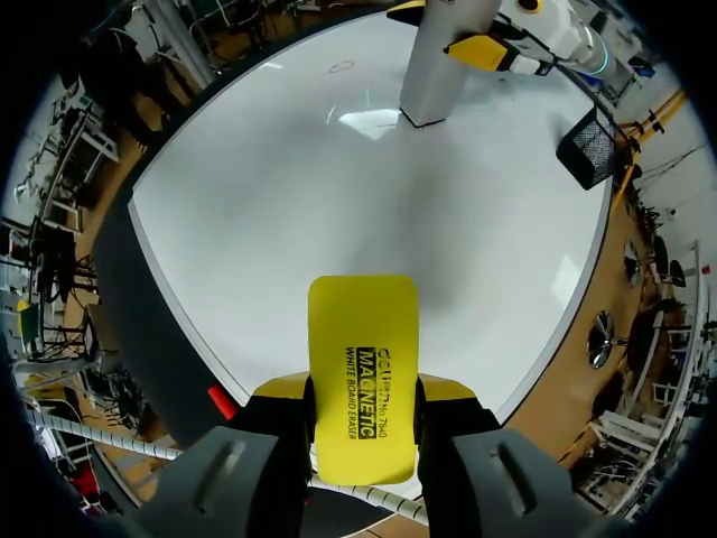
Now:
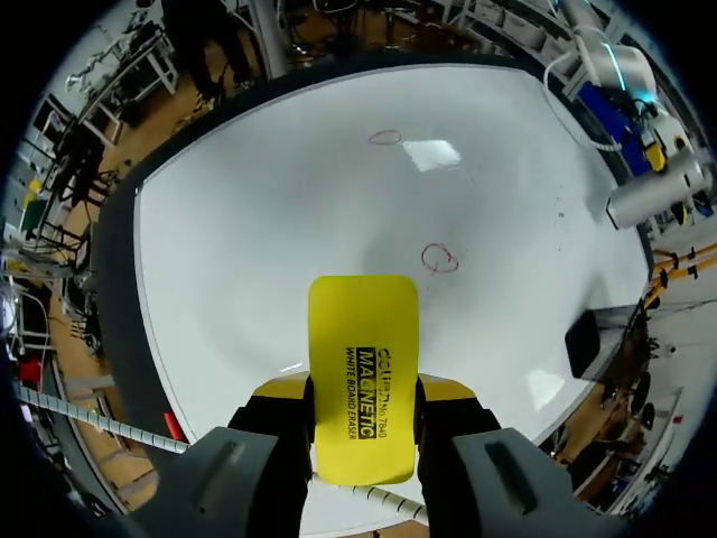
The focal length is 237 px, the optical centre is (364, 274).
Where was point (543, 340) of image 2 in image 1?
[540, 159]
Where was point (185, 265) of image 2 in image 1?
[198, 212]
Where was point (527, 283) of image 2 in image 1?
[499, 121]
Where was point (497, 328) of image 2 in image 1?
[496, 153]
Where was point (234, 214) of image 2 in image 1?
[236, 151]
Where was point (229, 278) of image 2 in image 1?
[247, 195]
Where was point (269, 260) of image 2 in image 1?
[282, 163]
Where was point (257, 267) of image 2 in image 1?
[272, 173]
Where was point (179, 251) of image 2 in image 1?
[189, 206]
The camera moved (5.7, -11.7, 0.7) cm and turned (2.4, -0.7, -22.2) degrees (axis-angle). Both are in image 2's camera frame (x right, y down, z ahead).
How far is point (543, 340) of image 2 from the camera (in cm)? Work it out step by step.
Same point in image 1: (540, 159)
Lens distortion: too large to triangulate
Depth: about 20.7 cm
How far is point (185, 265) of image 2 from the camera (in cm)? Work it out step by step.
Same point in image 1: (198, 212)
Lens distortion: too large to triangulate
Depth: about 21.5 cm
